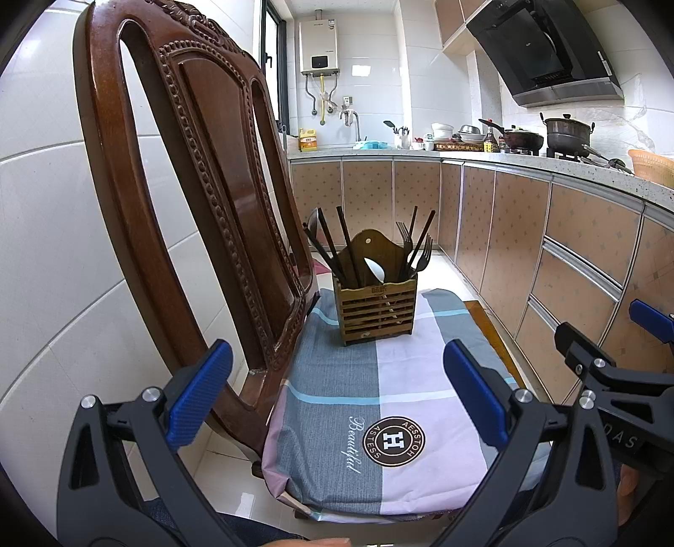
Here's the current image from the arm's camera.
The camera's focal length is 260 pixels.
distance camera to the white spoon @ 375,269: 41.4 cm
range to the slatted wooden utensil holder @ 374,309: 44.2 cm
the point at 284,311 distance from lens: 39.4 cm
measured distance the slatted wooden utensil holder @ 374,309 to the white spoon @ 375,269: 7.5 cm
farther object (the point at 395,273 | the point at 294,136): The point at 294,136
